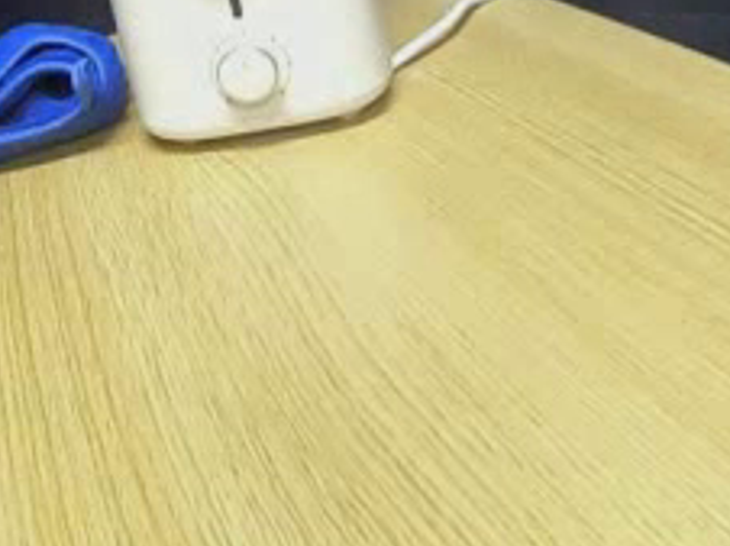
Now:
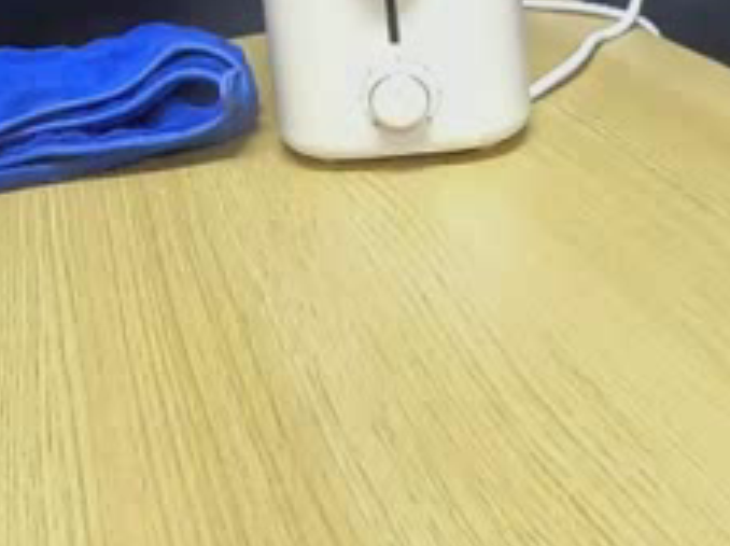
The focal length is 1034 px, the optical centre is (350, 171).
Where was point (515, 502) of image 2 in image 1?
[337, 469]
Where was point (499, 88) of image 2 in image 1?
[350, 54]
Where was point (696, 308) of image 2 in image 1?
[545, 260]
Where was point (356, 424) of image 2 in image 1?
[185, 401]
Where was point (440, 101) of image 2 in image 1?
[290, 72]
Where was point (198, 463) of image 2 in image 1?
[27, 449]
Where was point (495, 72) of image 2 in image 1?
[345, 38]
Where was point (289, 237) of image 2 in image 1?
[142, 221]
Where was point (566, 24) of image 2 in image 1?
out of view
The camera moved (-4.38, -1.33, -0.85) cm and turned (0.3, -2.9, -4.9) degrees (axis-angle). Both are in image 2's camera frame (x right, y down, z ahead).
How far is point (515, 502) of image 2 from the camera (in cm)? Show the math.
Same point in image 1: (337, 469)
Lens distortion: too large to triangulate
Estimated depth: about 27.1 cm
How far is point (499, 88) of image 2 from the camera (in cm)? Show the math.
Same point in image 1: (350, 54)
Lens distortion: too large to triangulate
Estimated depth: about 52.6 cm
